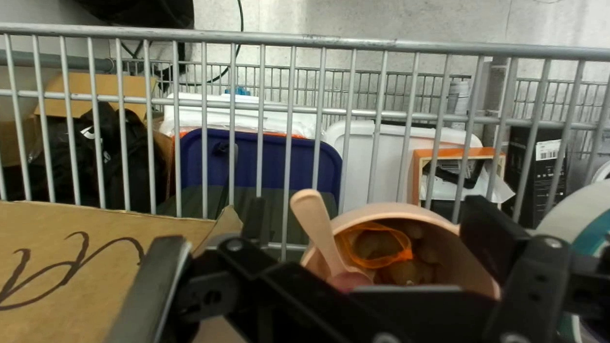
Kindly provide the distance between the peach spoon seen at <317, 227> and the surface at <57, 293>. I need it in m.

0.127

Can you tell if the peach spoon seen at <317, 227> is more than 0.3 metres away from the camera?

No

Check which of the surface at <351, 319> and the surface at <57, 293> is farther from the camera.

surface at <57, 293>

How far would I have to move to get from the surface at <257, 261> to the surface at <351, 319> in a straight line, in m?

0.042

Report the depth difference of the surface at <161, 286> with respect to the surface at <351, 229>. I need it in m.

-0.125

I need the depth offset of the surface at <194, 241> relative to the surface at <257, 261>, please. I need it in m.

0.111

